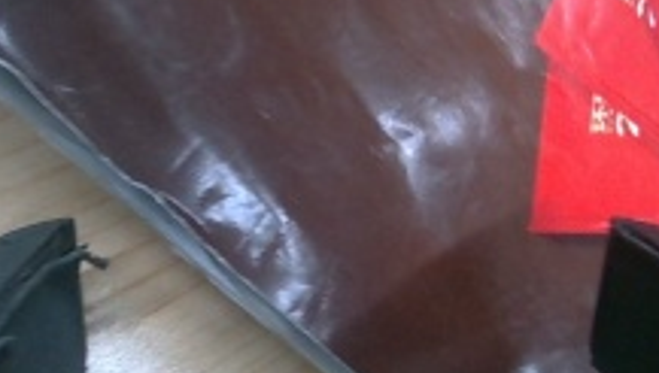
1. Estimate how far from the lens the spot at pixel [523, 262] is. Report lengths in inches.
4.6 inches.
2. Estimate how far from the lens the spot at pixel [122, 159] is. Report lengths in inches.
4.2 inches.
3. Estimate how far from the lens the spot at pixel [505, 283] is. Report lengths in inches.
4.4 inches.
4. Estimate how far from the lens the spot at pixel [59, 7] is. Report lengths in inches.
3.7 inches.
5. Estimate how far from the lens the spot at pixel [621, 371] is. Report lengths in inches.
3.5 inches.
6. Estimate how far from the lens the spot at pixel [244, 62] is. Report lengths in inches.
4.2 inches.
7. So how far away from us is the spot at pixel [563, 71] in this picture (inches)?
5.7 inches.
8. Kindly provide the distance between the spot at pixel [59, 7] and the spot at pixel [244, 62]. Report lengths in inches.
1.2 inches.
